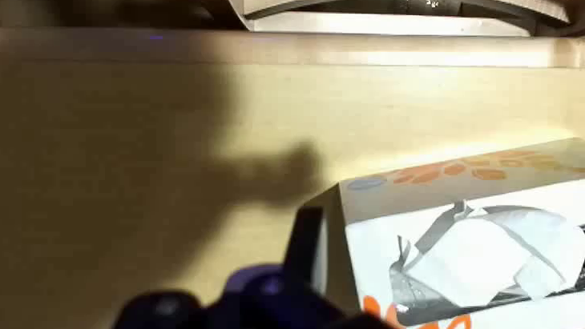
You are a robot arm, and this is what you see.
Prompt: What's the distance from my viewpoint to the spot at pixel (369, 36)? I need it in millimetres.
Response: Approximately 503 mm.

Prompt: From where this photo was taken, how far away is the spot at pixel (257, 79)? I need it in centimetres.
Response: I'd say 50.7 cm.

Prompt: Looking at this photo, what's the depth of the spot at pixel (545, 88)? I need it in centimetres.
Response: That's 50.4 cm.

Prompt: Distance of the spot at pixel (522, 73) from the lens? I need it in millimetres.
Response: The camera is 502 mm from the spot at pixel (522, 73).

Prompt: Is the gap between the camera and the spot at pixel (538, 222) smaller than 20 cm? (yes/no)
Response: no

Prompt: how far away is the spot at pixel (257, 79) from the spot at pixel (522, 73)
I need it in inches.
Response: Close to 9.2 in.

